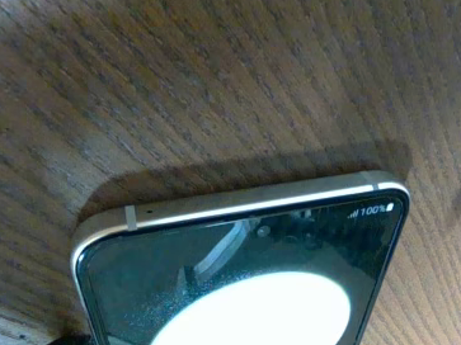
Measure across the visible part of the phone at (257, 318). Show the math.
Real span ≈ 7.2 cm
Edge pixels: (96, 342), (374, 301)
Apparent span = √((374 − 96)² + (342 − 301)²) = 281 px
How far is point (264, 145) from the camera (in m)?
0.08
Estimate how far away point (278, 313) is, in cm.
10.3
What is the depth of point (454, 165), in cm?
10.4
